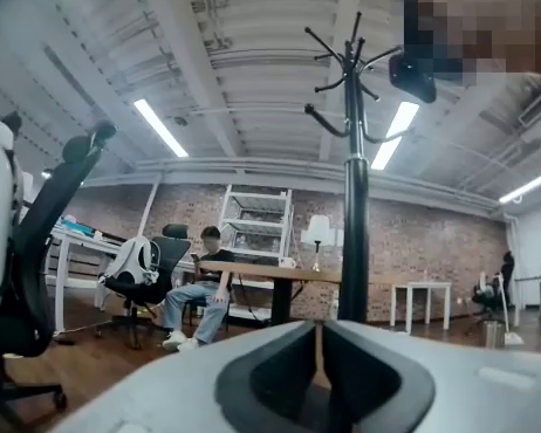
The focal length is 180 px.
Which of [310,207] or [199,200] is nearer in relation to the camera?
[310,207]

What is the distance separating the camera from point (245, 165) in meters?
2.983

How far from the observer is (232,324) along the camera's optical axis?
6.853 feet

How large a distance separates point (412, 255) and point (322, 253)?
1542 mm

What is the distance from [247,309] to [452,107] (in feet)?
12.233

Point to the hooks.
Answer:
[350, 66]

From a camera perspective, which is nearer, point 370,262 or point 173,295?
point 173,295

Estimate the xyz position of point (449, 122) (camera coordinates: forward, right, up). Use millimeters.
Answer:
(1370, 2079, 1262)

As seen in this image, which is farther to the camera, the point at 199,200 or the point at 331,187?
the point at 199,200

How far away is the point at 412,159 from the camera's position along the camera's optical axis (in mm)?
2194

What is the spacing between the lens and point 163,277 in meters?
1.370

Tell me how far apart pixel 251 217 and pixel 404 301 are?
9.238 feet

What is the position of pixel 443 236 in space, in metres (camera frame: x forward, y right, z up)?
(2.222, 3.054, -0.300)

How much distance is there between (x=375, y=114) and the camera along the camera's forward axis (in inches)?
73.34

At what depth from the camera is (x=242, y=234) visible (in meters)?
2.864

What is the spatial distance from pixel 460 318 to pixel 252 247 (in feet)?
12.338

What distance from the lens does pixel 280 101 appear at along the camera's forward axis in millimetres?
2111

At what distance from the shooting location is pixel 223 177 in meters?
3.375
